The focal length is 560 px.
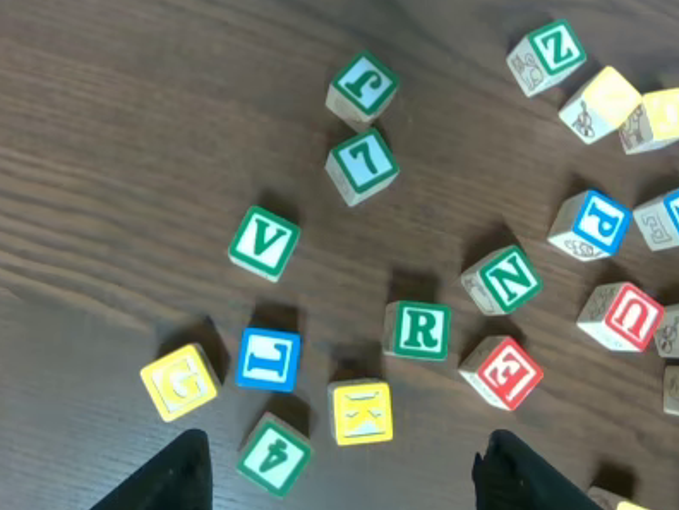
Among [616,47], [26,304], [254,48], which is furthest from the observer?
[616,47]

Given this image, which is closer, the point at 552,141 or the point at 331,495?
the point at 331,495

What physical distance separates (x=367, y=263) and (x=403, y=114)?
0.319 feet

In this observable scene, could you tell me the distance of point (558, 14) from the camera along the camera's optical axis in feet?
1.227

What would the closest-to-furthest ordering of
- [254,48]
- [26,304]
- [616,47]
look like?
[26,304]
[254,48]
[616,47]

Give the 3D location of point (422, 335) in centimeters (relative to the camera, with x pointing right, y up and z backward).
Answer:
(4.5, -4.4, -30.1)

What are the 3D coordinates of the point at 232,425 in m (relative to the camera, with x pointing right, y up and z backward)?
(-0.060, -0.095, -0.311)

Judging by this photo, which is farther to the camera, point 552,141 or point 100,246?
point 552,141

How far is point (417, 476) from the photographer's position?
32.0cm

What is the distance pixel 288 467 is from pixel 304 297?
0.094 m

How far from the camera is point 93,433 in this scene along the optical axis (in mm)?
301

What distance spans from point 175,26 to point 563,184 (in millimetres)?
261

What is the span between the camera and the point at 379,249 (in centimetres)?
33.6

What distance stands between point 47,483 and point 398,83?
0.961ft

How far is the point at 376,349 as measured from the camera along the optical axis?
328 millimetres

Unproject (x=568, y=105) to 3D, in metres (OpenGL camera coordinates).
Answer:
(0.144, 0.094, -0.350)

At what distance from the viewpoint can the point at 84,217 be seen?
0.317 metres

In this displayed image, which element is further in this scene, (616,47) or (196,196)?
(616,47)

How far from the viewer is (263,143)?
1.103 ft

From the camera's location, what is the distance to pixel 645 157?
0.367m

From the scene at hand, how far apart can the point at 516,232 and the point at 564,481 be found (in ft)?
0.950

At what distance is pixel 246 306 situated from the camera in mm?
321

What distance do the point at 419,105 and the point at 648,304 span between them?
18.1 cm
